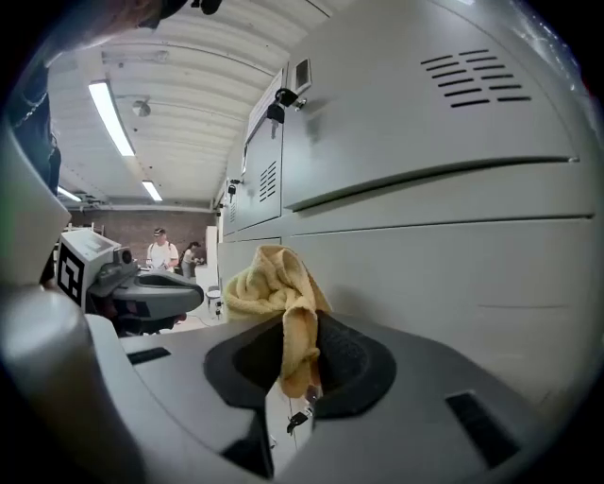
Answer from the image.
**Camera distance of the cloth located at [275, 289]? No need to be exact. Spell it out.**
Eleven centimetres

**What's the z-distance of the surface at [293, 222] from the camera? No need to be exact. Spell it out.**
Eighteen centimetres

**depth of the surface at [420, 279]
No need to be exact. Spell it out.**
Seven centimetres

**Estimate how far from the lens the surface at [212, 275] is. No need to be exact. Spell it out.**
Three hundred fifty-one centimetres

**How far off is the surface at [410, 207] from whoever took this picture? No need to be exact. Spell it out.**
Eight centimetres

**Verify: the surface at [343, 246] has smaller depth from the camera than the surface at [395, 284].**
No

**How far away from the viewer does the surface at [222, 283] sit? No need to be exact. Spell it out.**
Fifty-nine centimetres

